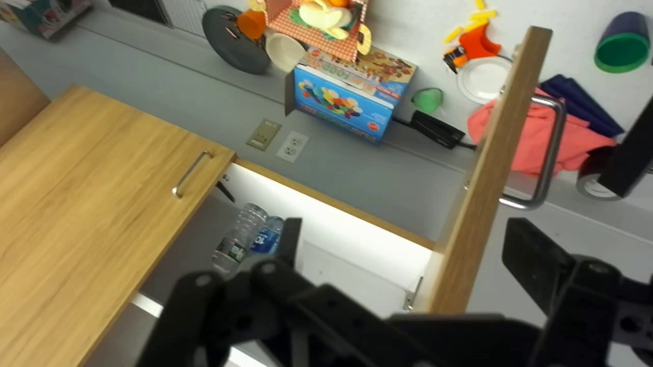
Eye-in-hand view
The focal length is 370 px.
The spot at pixel (422,158) is how far from the camera? about 116.5 centimeters
what's the real distance the spot at pixel (237,243) to the spot at pixel (155,83) about 78.6 centimeters
Estimate the camera's range to the spot at pixel (120,339). about 79.8 centimeters
